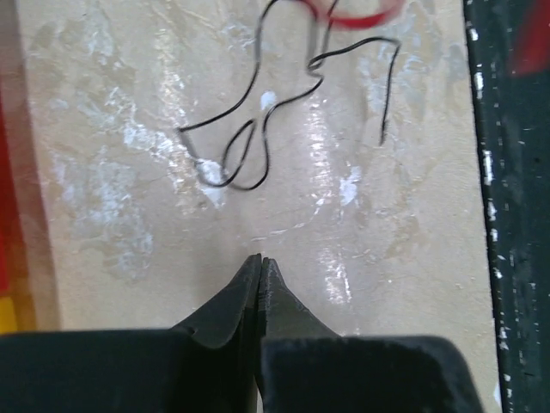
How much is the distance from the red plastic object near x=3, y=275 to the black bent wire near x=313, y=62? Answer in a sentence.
I'd say 172 mm.
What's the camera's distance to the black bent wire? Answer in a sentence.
I'd estimate 166 mm.
